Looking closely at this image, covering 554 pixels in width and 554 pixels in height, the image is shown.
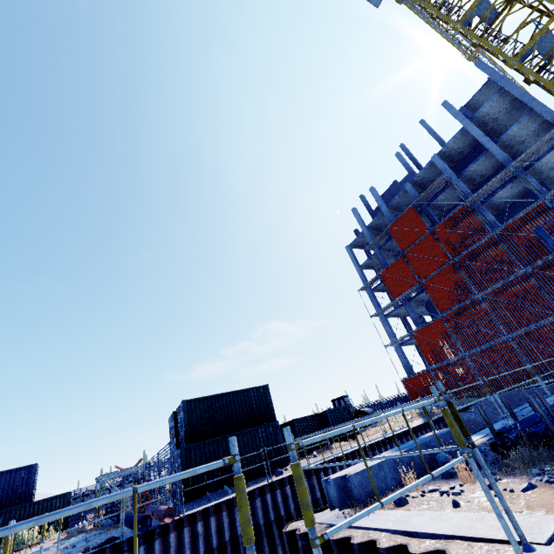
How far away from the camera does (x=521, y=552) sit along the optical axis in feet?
7.34

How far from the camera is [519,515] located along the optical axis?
2978 mm

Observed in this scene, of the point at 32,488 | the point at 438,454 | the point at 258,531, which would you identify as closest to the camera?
the point at 438,454

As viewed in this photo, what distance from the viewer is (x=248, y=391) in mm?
19670

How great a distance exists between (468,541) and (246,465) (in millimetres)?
15688

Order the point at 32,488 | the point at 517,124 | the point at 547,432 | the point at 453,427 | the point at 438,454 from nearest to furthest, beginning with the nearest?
the point at 453,427
the point at 547,432
the point at 438,454
the point at 32,488
the point at 517,124

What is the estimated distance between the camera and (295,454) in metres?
1.90

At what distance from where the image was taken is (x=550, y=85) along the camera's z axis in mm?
13327

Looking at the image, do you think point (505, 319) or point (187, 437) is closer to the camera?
point (187, 437)

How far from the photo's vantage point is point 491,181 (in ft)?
81.3

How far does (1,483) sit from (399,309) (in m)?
40.4

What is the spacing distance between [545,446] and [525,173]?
1126 inches

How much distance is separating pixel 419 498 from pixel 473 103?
4745 cm

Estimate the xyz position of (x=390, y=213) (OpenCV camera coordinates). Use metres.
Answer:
(14.83, -8.32, 36.47)

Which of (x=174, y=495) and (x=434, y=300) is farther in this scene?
(x=434, y=300)

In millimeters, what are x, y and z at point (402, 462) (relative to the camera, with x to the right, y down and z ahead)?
(2579, 3816, 5732)

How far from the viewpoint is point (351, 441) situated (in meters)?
19.4

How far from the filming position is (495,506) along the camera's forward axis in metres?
2.38

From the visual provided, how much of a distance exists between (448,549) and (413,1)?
1154 inches

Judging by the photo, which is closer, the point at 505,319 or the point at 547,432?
the point at 547,432

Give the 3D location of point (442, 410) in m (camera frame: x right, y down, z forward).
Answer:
(1.65, 1.33, 2.77)

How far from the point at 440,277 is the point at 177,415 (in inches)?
1060

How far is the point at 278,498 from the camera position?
40.6 feet
